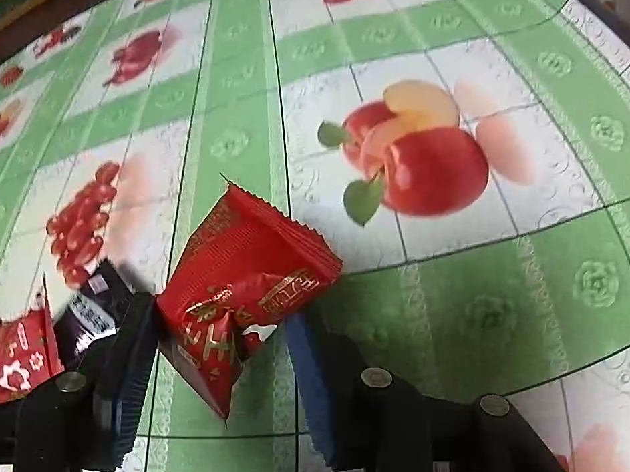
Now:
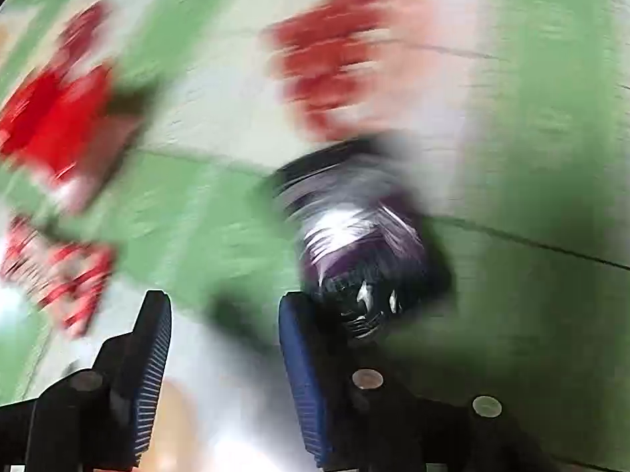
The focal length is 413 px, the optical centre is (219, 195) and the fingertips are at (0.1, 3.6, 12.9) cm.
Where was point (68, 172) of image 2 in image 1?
out of view
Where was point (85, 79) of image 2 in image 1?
out of view
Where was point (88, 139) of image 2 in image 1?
out of view
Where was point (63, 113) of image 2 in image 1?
out of view
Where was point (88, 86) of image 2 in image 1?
out of view
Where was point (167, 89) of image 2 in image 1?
out of view
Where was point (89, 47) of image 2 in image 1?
out of view
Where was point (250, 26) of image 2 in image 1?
[37, 225]
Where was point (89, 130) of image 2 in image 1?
out of view
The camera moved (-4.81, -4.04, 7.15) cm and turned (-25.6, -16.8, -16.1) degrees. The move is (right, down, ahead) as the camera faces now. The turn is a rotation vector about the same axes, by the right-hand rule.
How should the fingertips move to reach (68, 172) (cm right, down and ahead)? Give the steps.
Match in image 1: out of view, so can't triangulate
Estimated depth ≈ 18.1 cm
Right of the camera ≈ -7.0 cm
Down from the camera ≈ -1.1 cm
From the fingertips = (right, down, depth) - fingertips = (-7.0, -1.1, 18.1) - (0.1, 3.6, 12.9) = (-7.1, -4.7, 5.2) cm
Between the fingers? no
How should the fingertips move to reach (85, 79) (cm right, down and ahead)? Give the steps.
Match in image 1: out of view, so can't triangulate
Estimated depth ≈ 19.5 cm
Right of the camera ≈ -6.8 cm
Down from the camera ≈ -5.9 cm
From the fingertips = (right, down, depth) - fingertips = (-6.8, -5.9, 19.5) - (0.1, 3.6, 12.9) = (-6.9, -9.5, 6.6) cm
Between the fingers? no
